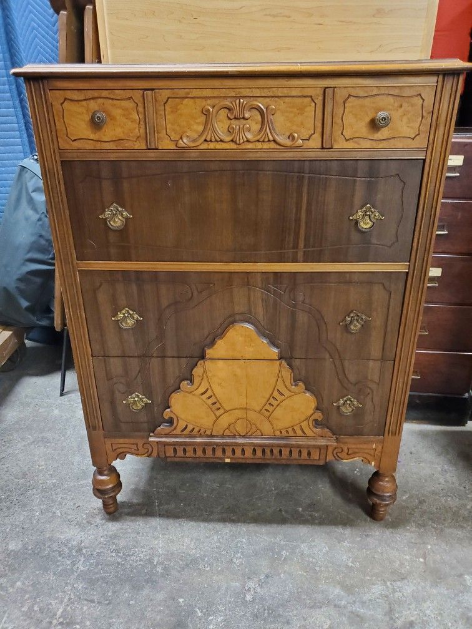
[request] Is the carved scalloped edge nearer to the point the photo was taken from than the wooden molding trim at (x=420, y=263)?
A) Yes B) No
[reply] B
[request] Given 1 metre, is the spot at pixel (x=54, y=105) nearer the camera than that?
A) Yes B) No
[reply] B
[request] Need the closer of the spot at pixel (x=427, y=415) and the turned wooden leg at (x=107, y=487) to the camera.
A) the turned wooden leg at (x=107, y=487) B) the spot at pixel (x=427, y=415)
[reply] A
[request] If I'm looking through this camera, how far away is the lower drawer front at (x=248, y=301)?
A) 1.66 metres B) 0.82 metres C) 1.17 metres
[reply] A
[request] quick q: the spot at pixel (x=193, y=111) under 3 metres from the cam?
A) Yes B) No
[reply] A
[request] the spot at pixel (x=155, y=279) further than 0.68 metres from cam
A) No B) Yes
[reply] B
